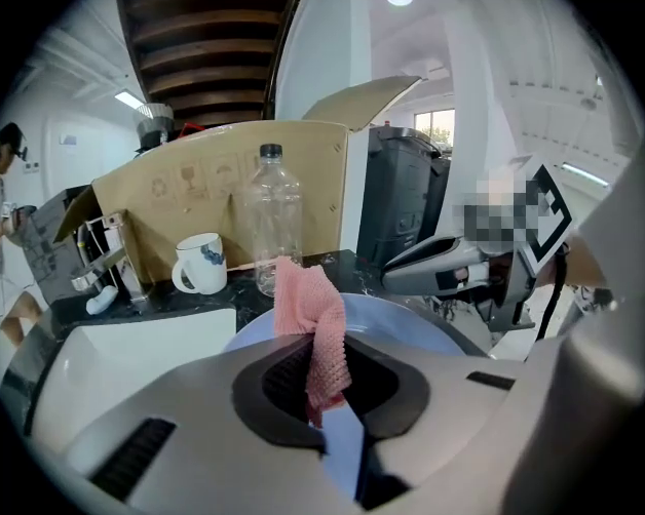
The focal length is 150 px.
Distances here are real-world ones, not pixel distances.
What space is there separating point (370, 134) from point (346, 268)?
73.2 centimetres

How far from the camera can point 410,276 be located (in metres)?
0.137

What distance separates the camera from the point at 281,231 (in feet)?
0.685

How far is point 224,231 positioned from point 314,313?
0.849ft

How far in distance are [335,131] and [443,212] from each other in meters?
1.097

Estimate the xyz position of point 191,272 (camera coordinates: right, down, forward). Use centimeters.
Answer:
(-20.9, 2.4, 20.6)

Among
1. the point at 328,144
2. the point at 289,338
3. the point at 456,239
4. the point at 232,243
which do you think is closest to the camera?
the point at 289,338

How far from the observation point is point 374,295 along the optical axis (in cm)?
26.2

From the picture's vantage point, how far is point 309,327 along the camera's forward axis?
102 mm

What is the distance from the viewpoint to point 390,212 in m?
0.762

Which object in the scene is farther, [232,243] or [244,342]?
[232,243]

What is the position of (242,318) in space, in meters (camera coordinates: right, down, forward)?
(-0.117, 0.090, 0.205)

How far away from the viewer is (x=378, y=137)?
631 mm

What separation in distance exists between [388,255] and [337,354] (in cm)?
91.6

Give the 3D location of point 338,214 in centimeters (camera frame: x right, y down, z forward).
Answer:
(3.7, -10.0, 35.4)

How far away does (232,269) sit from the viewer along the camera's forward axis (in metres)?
0.310

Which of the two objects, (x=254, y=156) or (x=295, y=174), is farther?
(x=295, y=174)

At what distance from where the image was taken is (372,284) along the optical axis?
0.952 ft

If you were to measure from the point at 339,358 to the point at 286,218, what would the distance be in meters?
0.176

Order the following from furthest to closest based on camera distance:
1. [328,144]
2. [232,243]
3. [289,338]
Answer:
[232,243]
[328,144]
[289,338]

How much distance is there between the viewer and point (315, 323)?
103mm

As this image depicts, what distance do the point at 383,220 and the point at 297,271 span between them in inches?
30.69

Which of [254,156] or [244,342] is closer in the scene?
[244,342]
